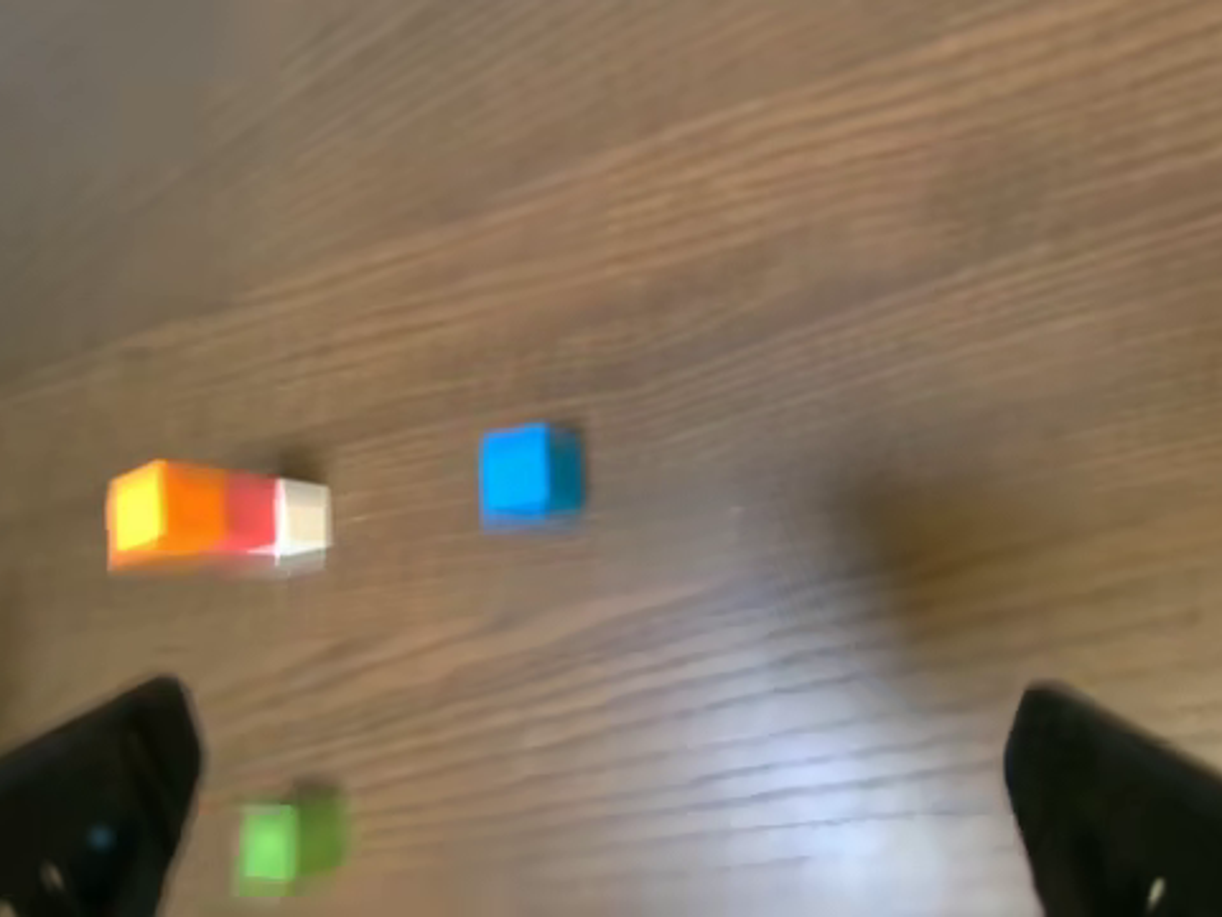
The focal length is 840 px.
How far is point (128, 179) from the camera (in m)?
0.441
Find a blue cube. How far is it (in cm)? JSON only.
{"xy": [530, 454], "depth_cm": 27.6}
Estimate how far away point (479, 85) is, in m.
0.348
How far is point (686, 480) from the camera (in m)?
0.280
